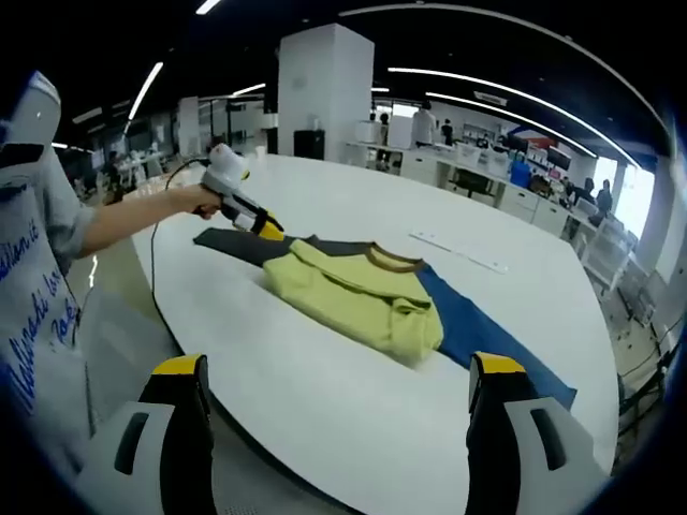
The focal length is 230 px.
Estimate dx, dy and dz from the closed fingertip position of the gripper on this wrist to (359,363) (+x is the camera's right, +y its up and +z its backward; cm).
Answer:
(1.6, -8.8, -16.3)

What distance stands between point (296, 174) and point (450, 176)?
2.504 m

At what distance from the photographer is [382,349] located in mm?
309

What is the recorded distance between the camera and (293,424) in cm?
21.2

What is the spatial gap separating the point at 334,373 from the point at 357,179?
921 millimetres

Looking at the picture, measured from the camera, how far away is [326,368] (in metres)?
0.281

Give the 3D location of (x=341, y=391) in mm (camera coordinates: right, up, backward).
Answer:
(4, -167, -254)

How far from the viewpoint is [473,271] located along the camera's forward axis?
0.474 m

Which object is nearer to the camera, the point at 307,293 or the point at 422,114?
the point at 307,293

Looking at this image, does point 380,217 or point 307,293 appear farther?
point 380,217

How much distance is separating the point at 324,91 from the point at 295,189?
7.948 ft

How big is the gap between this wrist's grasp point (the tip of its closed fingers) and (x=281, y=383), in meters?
0.188

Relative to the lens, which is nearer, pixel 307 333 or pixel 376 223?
pixel 307 333

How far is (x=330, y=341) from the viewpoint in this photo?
319 millimetres

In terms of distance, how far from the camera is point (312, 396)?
9.66 inches

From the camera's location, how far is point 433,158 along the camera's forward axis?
209.4 cm

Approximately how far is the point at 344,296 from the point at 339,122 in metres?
2.957

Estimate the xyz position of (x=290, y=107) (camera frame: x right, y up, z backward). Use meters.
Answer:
(-0.714, 2.225, -2.752)

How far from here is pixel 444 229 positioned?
0.649m

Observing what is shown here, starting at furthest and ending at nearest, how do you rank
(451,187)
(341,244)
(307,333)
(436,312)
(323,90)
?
(451,187)
(323,90)
(341,244)
(436,312)
(307,333)

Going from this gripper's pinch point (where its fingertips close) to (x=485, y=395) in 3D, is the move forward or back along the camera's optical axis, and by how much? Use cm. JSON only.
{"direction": "back", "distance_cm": 6.5}

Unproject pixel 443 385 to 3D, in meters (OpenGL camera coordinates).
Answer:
(0.145, -0.176, -0.255)

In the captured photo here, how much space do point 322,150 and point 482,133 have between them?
5065mm

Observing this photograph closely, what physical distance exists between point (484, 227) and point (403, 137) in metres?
1.980

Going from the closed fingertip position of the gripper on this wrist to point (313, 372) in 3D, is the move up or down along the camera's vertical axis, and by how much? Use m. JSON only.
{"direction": "down", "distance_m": 0.096}

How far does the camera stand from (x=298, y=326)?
0.339m

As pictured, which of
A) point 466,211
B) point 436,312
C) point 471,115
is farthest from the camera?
point 471,115
